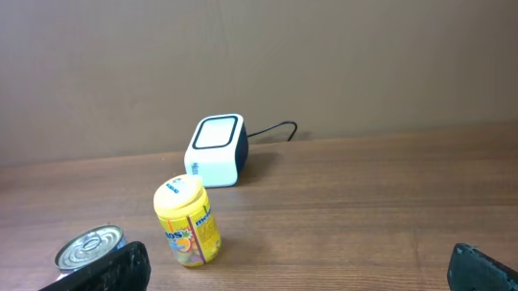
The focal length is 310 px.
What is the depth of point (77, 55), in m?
0.641
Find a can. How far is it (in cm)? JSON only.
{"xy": [181, 202], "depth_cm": 32.6}
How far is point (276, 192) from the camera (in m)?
0.478
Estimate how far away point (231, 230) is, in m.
0.414
